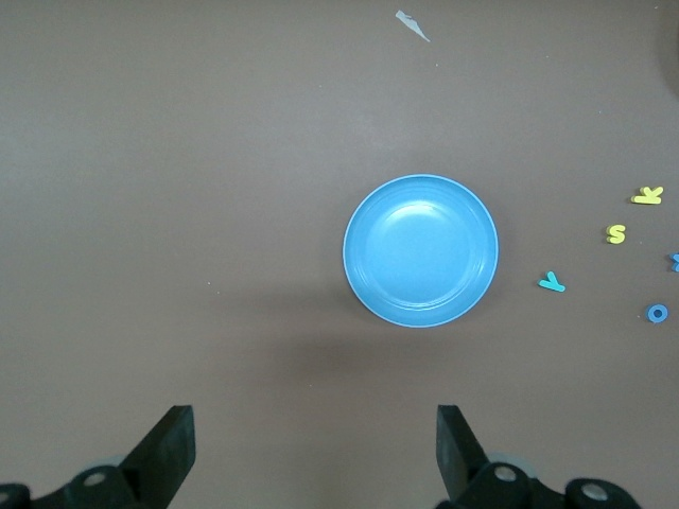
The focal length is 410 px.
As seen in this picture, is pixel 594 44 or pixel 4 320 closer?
pixel 594 44

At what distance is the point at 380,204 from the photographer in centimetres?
53.3

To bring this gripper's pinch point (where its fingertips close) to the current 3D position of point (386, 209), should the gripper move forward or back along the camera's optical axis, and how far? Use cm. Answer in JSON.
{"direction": "forward", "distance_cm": 37.2}

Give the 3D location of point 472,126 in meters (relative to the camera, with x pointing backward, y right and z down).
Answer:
(-0.524, 0.166, -0.170)

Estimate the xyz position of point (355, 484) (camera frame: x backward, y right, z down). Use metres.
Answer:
(-0.601, 0.019, 0.331)

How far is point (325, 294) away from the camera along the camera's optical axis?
1.847ft

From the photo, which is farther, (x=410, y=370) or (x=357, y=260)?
(x=410, y=370)

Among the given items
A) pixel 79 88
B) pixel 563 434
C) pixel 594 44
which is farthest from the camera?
pixel 563 434

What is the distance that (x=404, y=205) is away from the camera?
53.5 centimetres

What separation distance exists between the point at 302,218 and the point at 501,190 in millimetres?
263

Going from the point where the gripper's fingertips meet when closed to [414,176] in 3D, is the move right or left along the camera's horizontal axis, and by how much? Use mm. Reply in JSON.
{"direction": "right", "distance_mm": 100}

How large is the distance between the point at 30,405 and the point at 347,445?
47.4 cm

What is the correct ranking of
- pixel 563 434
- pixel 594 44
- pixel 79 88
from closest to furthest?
pixel 594 44, pixel 79 88, pixel 563 434

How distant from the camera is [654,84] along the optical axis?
507 millimetres

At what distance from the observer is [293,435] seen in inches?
23.39

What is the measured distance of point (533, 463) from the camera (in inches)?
23.02

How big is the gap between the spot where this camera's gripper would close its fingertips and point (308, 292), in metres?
0.401

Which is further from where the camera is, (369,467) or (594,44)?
(369,467)

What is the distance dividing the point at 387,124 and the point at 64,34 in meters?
0.435

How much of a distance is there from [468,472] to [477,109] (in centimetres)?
49.7

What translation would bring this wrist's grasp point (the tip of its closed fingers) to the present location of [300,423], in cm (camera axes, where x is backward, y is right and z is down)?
(-42.7, -5.0, 17.5)

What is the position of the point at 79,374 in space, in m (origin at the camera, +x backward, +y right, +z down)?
(-0.596, -0.386, 0.169)

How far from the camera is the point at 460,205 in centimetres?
52.8

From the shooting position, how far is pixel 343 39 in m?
0.516

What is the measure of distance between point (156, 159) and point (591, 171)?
1.870 ft

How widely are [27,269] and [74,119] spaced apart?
223mm

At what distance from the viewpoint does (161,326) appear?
579 mm
